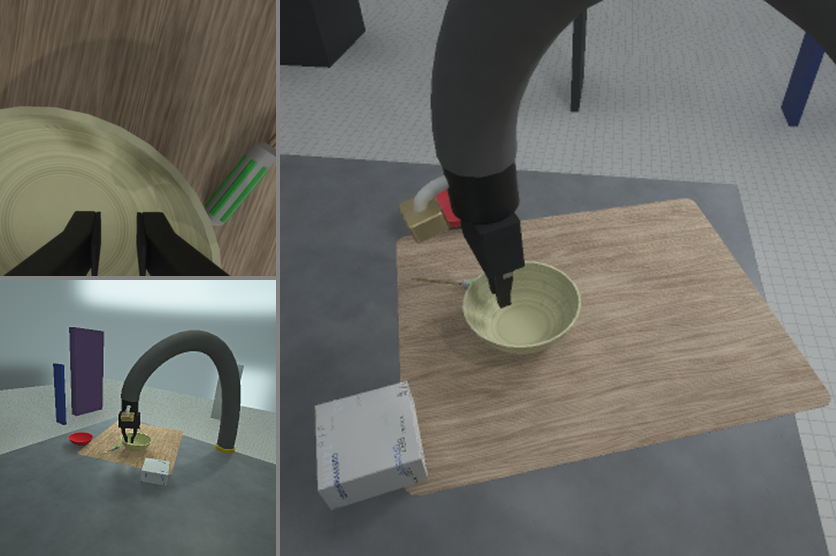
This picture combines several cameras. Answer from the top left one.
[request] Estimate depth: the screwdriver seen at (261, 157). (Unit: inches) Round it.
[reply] 6 in
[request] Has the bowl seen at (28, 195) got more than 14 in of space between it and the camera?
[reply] no
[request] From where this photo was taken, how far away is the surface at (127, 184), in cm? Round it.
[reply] 17 cm
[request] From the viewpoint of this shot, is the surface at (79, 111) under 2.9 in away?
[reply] no
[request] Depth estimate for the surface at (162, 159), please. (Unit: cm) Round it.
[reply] 12 cm
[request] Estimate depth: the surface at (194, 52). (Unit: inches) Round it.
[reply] 6 in
